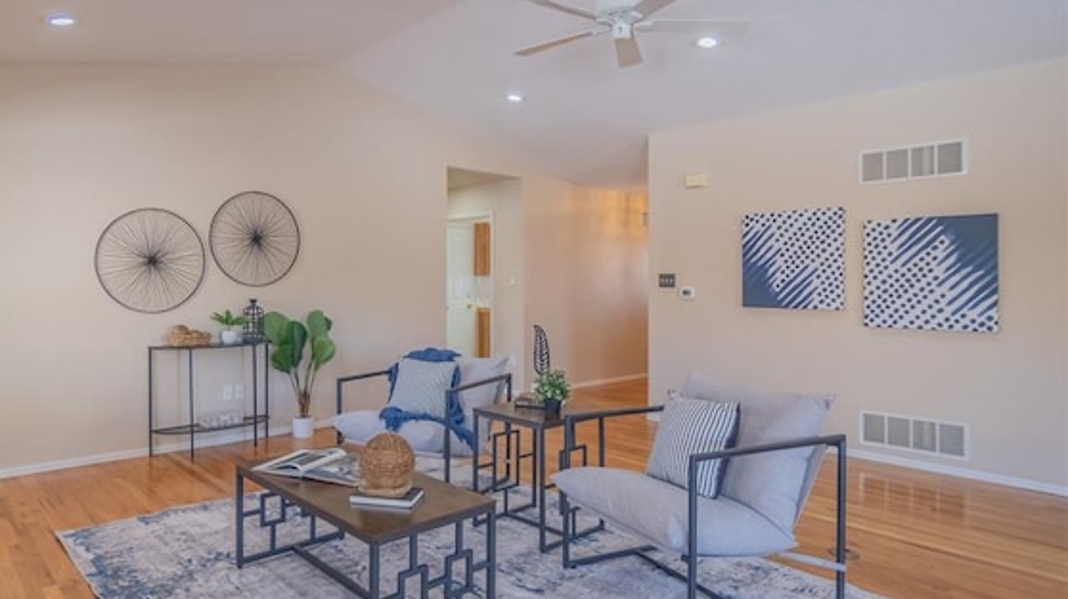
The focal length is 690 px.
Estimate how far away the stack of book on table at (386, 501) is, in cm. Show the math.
Endpoints: (348, 500), (423, 496)
True span ≈ 27.3 cm
Span in pixels = √((423 - 348)² + (500 - 496)²) = 75 px
Distance = focal length · true span / span in pixels = 690 · 27.3 / 75 = 251.2 cm
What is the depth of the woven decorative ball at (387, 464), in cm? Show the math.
Endpoints: (387, 431), (387, 497)
True span ≈ 24.0 cm
Span in pixels = 497 - 431 = 66 px
Distance = focal length · true span / span in pixels = 690 · 24.0 / 66 = 250.9 cm
